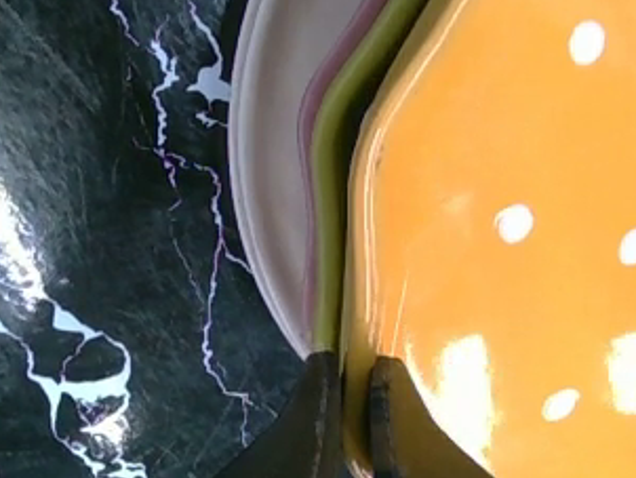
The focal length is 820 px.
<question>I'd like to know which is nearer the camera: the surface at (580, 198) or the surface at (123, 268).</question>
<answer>surface at (580, 198)</answer>
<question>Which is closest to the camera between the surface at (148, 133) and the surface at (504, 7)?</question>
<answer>surface at (504, 7)</answer>
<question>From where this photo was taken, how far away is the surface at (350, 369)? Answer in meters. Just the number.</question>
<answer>0.14</answer>
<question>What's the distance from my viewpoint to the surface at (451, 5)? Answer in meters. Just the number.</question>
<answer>0.14</answer>
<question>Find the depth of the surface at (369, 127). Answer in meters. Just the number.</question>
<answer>0.14</answer>
